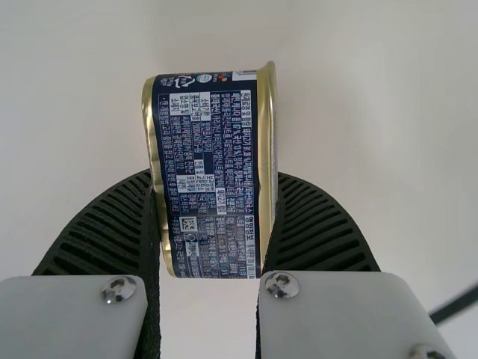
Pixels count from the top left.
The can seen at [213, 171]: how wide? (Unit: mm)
It's about 45 mm across.

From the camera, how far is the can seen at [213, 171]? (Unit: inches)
Roughly 4.1 in.

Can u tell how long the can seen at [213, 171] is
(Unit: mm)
Approximately 78 mm.

